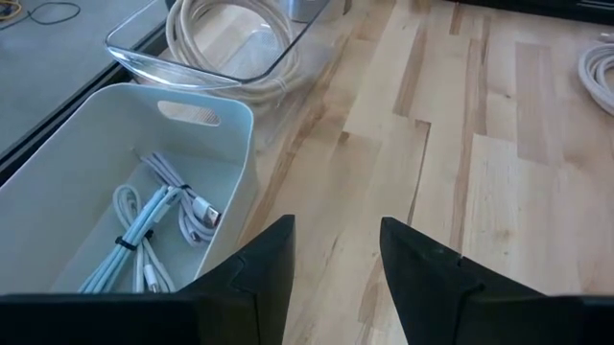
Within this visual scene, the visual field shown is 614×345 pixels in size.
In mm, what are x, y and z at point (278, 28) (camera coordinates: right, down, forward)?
(-38, -179, 375)

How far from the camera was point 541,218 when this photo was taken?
0.875ft

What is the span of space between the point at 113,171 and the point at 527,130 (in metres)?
0.41

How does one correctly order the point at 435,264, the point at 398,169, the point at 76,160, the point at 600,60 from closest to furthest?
the point at 435,264 → the point at 76,160 → the point at 398,169 → the point at 600,60

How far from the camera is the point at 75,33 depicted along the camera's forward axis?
6.689ft

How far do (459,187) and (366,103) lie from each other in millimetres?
136

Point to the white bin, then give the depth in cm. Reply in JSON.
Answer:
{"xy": [106, 182], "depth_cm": 26.7}

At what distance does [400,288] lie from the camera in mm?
87

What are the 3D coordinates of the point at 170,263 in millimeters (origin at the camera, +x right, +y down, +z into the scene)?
(-109, 69, 242)

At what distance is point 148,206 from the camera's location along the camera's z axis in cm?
23.9

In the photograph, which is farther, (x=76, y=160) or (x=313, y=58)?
(x=313, y=58)

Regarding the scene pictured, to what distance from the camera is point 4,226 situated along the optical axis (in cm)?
20.0

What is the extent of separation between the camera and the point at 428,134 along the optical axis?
0.32 m

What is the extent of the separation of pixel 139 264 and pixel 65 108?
0.721 feet

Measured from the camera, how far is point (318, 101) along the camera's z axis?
0.36 metres

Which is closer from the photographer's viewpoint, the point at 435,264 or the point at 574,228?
the point at 435,264

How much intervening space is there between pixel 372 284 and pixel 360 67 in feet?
0.88

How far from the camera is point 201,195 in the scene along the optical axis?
10.99 inches
